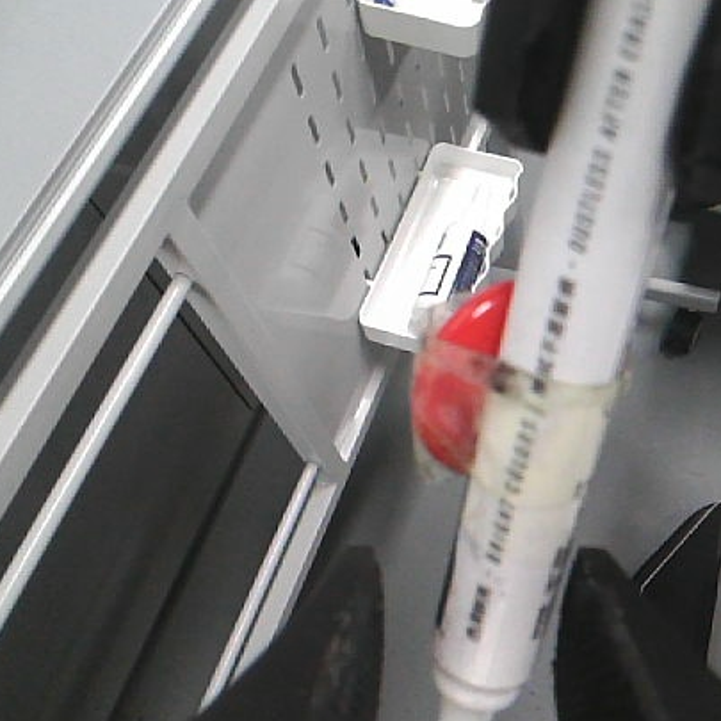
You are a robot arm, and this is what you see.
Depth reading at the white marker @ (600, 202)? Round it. Approx. 8 cm.
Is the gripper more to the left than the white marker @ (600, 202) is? Yes.
